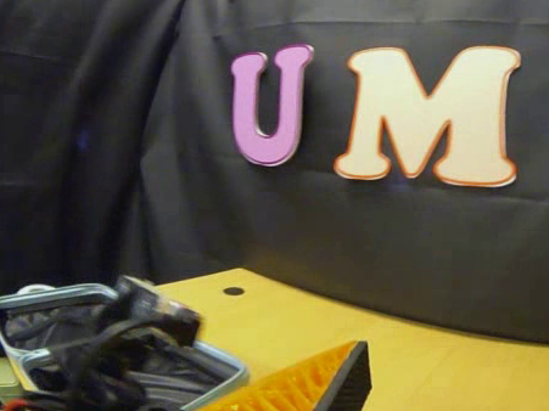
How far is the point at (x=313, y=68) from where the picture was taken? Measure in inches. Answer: Around 36 inches.
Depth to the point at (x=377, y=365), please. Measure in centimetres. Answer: Around 66 centimetres.
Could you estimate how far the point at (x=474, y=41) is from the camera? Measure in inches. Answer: Around 27 inches.
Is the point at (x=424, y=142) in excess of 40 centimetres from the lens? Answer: Yes.
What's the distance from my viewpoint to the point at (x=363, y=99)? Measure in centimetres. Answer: Around 83 centimetres.
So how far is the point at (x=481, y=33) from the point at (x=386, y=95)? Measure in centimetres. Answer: Around 26 centimetres.
